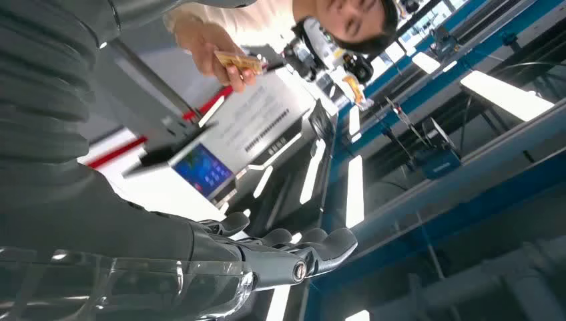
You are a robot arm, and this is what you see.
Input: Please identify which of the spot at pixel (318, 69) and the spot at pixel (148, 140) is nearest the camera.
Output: The spot at pixel (148, 140) is nearer the lens.
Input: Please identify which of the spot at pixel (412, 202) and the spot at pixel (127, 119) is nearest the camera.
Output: The spot at pixel (127, 119) is nearer the lens.
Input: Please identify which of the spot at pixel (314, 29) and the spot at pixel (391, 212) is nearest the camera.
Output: The spot at pixel (314, 29) is nearer the lens.
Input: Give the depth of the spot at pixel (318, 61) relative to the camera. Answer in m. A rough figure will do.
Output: About 2.1 meters from the camera.
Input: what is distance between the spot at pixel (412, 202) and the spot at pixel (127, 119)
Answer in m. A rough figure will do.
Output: I'd say 2.1 meters.
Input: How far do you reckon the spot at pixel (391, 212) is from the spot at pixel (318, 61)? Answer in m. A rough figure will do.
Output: I'd say 1.4 meters.
